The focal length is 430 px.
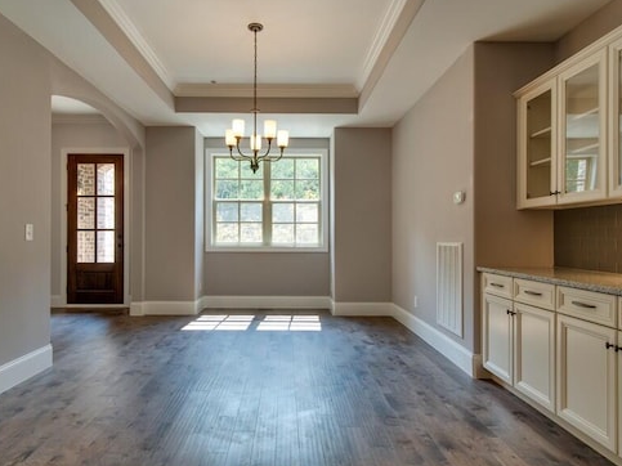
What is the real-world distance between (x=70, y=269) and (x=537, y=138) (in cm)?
643

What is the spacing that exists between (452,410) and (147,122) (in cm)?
509

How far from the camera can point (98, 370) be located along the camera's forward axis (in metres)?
3.52

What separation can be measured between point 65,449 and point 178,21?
3.31m

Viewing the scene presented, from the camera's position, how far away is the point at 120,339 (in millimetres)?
4589

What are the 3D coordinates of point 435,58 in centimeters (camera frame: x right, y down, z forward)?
(108, -152, 384)

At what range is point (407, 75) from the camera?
13.7 ft

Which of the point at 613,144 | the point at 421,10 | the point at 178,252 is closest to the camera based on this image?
the point at 613,144

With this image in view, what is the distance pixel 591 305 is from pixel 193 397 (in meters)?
2.46

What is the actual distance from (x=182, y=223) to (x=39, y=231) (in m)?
2.58

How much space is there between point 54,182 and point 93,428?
5277 millimetres

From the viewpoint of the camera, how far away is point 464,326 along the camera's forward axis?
145 inches

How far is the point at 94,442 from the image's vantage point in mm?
2260

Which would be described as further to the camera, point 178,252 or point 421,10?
point 178,252

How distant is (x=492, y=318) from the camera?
3.27 m

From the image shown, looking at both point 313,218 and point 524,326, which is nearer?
point 524,326

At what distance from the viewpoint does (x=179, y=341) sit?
4.50 m

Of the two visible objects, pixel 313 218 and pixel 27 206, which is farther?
pixel 313 218

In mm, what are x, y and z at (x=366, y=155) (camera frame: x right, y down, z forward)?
(777, -1099, 6163)

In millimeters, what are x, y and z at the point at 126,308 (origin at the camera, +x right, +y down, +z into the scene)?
(-2830, 1159, 6474)

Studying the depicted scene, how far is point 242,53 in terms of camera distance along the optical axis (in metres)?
4.34

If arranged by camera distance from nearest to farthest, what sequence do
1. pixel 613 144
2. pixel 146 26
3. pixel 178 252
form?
1. pixel 613 144
2. pixel 146 26
3. pixel 178 252

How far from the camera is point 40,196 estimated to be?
11.4 feet
